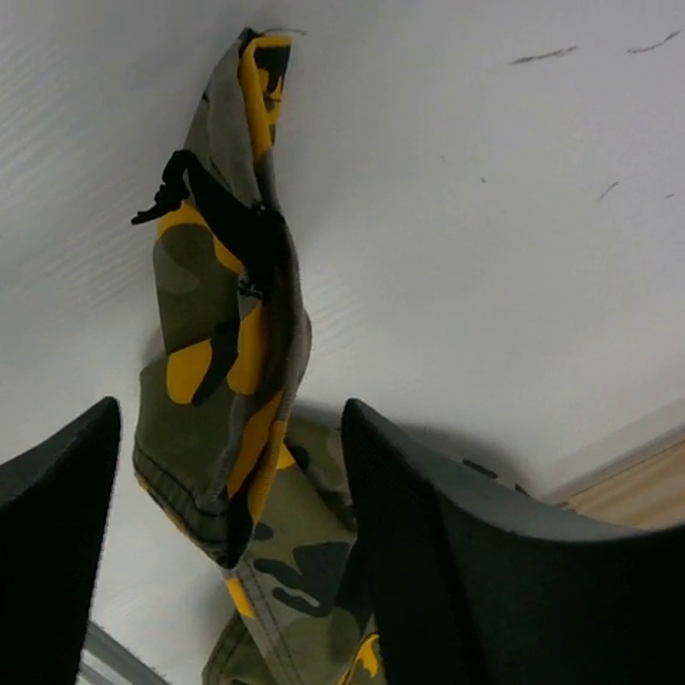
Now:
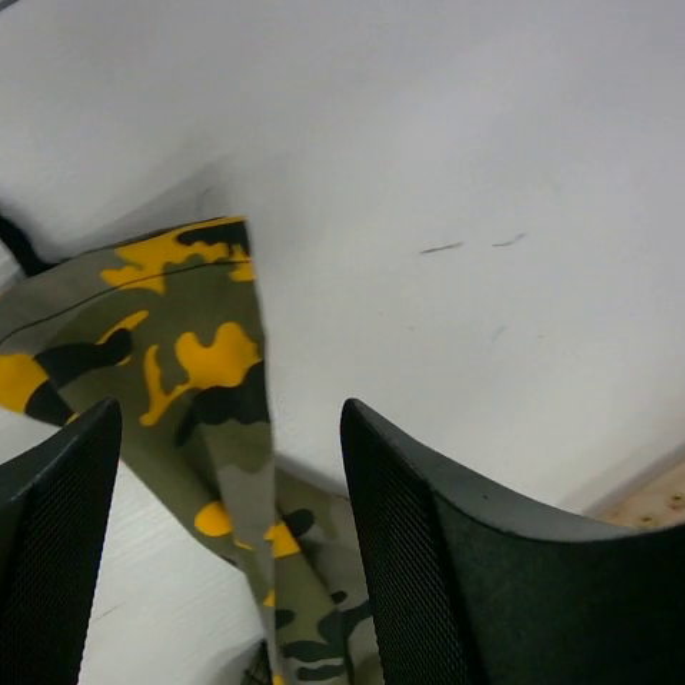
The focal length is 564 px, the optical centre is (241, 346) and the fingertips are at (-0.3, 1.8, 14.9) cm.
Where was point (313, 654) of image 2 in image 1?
[290, 579]
